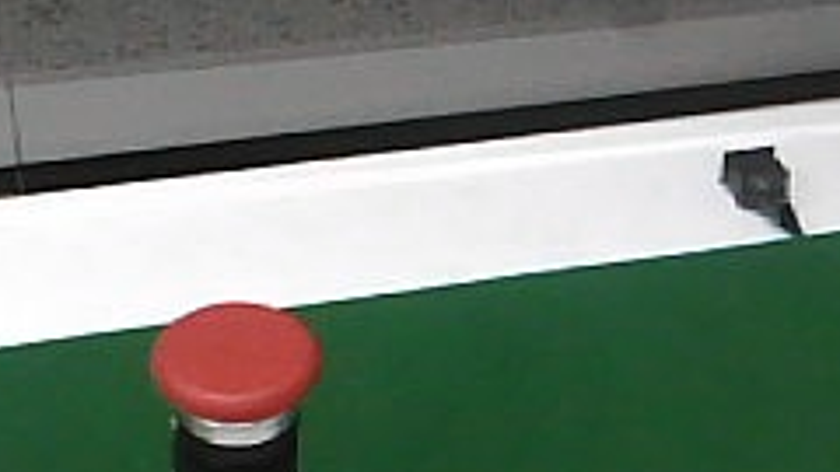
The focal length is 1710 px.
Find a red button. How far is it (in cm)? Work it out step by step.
Position in the image: (236, 365)
Edges: (152, 363), (320, 363)
Size in pixels = 320 - 152 = 168 px
Physical size: about 3.8 cm
Depth = focal length * physical size / size in pixels = 1710 * 3.8 / 168 = 38.7 cm
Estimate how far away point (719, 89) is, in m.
0.725
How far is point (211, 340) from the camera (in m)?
0.387
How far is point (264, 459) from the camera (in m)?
0.391
